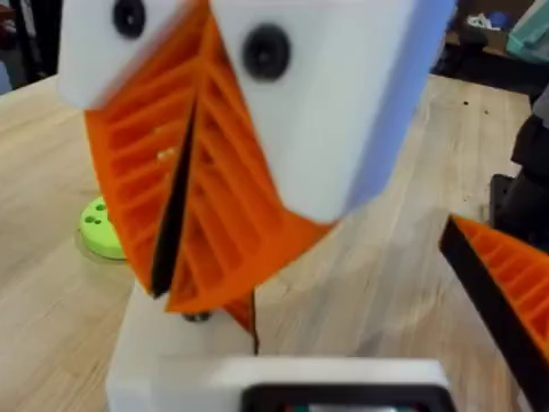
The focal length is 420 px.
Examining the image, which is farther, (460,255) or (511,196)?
(511,196)

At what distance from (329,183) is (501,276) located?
0.338 ft

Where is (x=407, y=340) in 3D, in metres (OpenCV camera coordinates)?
(0.108, 0.110, 0.346)

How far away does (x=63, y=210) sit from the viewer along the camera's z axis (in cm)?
42.1

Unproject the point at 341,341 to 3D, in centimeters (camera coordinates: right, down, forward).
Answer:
(5.3, 10.9, 33.6)

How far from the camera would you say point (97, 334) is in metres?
0.312

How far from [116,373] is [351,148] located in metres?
0.084

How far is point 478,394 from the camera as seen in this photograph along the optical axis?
31.5 cm

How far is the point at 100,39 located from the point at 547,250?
18.49 inches

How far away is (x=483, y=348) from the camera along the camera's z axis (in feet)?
1.144

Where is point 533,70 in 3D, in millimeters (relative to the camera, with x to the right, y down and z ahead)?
(976, -512, 1636)

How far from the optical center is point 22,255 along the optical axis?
36.5cm

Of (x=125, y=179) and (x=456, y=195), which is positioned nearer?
(x=125, y=179)

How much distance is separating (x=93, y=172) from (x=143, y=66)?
1.320 feet

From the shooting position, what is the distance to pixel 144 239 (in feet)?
0.448

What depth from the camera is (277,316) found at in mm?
348

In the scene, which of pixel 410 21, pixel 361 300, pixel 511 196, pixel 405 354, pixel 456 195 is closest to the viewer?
pixel 410 21

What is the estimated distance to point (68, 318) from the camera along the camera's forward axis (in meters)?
0.319

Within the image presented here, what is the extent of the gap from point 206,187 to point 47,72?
9.099 ft

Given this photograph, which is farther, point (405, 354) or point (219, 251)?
point (405, 354)

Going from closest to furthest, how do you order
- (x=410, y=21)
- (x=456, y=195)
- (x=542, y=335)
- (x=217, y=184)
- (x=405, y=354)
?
(x=410, y=21)
(x=217, y=184)
(x=542, y=335)
(x=405, y=354)
(x=456, y=195)

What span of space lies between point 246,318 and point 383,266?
0.992 feet

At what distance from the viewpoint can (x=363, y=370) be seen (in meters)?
0.085
